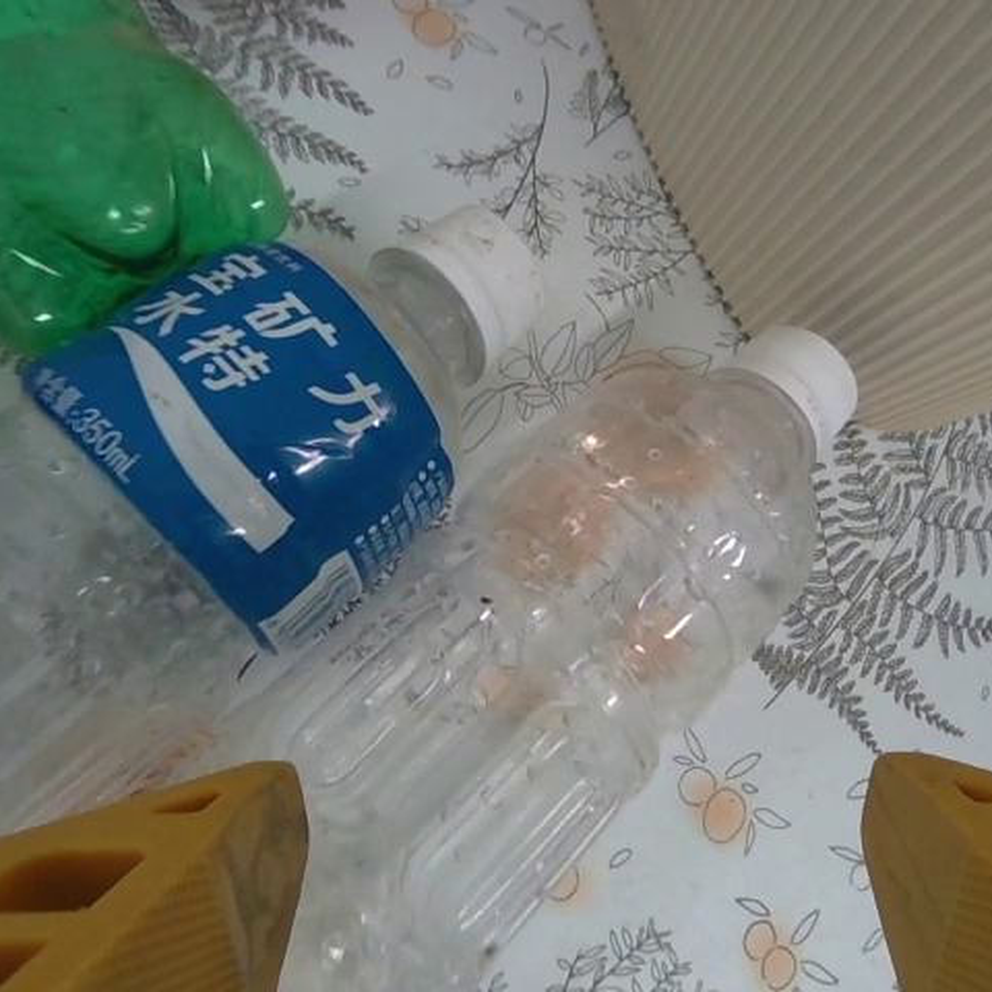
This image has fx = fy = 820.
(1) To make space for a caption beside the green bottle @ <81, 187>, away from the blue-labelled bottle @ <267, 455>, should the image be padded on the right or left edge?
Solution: left
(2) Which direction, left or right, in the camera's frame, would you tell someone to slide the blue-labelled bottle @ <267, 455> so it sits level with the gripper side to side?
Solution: right
